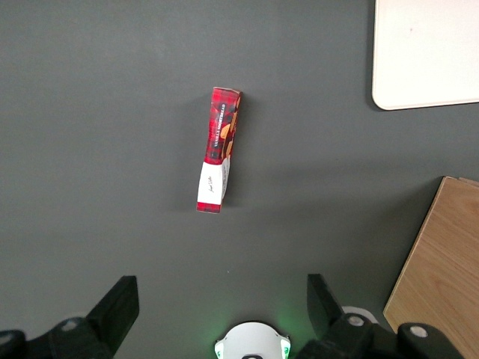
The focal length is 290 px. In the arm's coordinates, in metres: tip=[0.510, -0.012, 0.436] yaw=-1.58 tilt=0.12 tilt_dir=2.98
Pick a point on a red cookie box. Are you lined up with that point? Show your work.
Red cookie box: at (218, 149)
Where the gripper would land: (237, 149)
Offset right in the image: about -0.028 m
Offset up in the image: about 0.015 m
Image right, in the arm's axes = (cos(yaw), sin(yaw)) = (cos(-1.58), sin(-1.58)) = (-0.009, -1.000)
Image up, in the arm's axes = (-sin(yaw), cos(yaw)) = (1.000, -0.009)
Move = offset right * image right + offset up * image up = -0.028 * (-0.009, -1.000) + 0.015 * (1.000, -0.009) = (0.015, 0.028) m
Goal = tip + move = (0.510, -0.012) + (0.015, 0.028) = (0.525, 0.016) m
Length of the move = sqrt(0.015^2 + 0.028^2) = 0.032 m
Lined up (within 0.02 m)? 0.032 >= 0.02, so no
